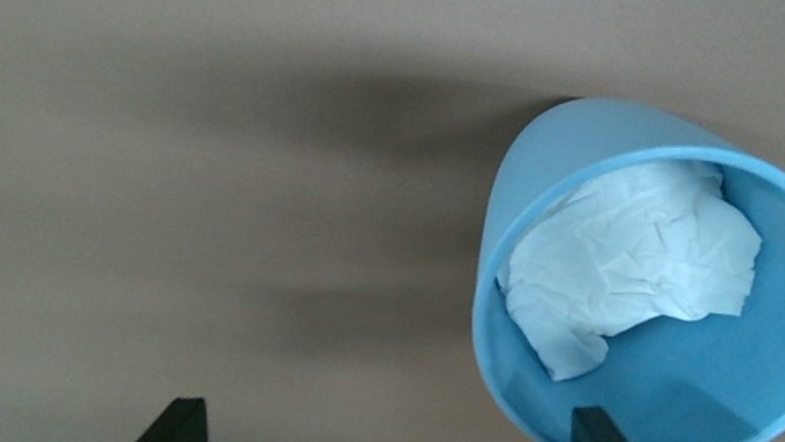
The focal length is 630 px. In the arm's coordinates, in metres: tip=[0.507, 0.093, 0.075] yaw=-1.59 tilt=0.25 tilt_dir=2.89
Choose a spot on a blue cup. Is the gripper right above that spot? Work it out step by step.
Blue cup: at (706, 390)
Spot straight below the gripper: (415, 267)
Error right in the picture ≈ 0.081 m
Error up in the picture ≈ 0.008 m, ignoring height (the point only appears below the landing spot because of the viewpoint)
Picture right, in the arm's axes = (cos(yaw), sin(yaw)) = (cos(-1.59), sin(-1.59)) = (-0.019, -1.000)
Picture up, in the arm's axes = (-sin(yaw), cos(yaw)) = (1.000, -0.019)
Move = error right × picture right + error up × picture up = 0.081 × (-0.019, -1.000) + 0.008 × (1.000, -0.019) = (0.006, -0.081) m
Target = tip + move = (0.507, 0.093) + (0.006, -0.081) = (0.513, 0.012) m
Length of the move = √(0.006² + (-0.081)²) = 0.081 m
Lined up (within 0.02 m)? 0.081 ≥ 0.02, so no
